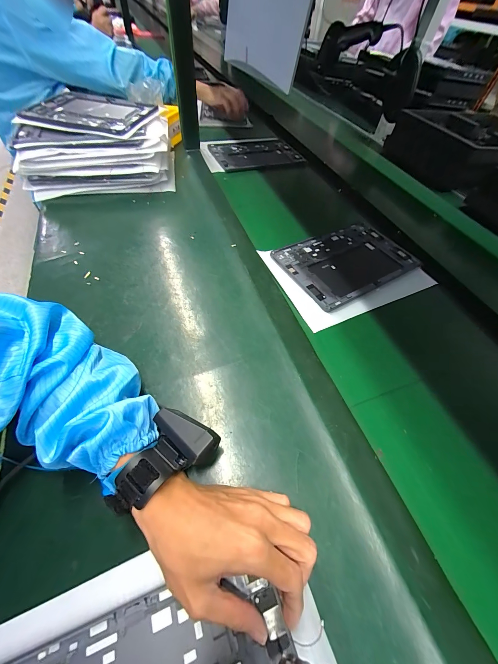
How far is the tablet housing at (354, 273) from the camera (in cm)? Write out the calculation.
Edge pixels: (271, 255), (419, 265)
True size ≈ 28.9 cm
Size in the image = √((419 − 271)² + (265 − 255)²) = 148 px
Focal length ≈ 250 px
Distance = focal length × true size / size in the image = 250 × 28.9 / 148 = 48.8 cm
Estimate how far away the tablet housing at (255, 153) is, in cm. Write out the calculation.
Edge pixels: (213, 159), (298, 152)
True size ≈ 25.3 cm
Size in the image = √((298 − 213)² + (159 − 152)²) = 85 px
Distance = focal length × true size / size in the image = 250 × 25.3 / 85 = 74.4 cm
